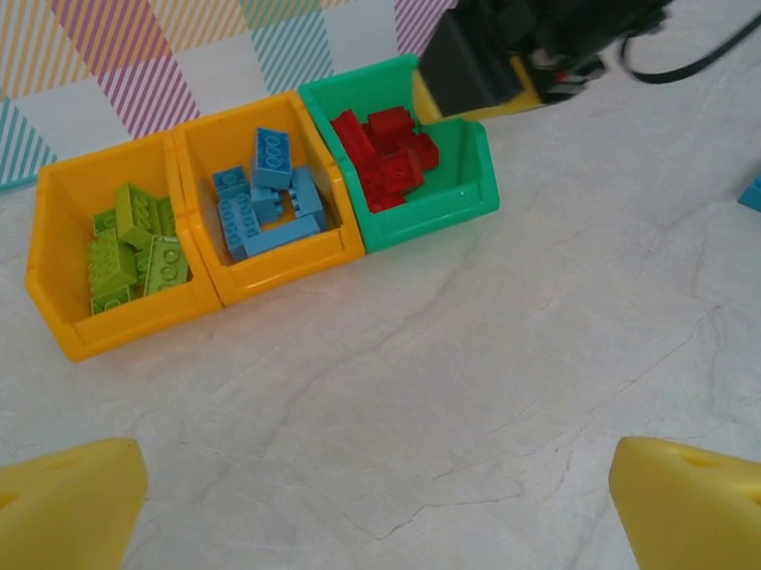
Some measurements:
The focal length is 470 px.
If the lime green brick at pixel <138, 222> and the light blue lego at pixel <270, 165> swapped places, which way would the light blue lego at pixel <270, 165> have to move across the image, left or right?
Options: left | right
Answer: left
Quick one: tapping the light blue lego at pixel <270, 165> to move it farther from the lime green brick at pixel <138, 222>. right or left side, as seen in the image?
Options: left | right
Answer: left
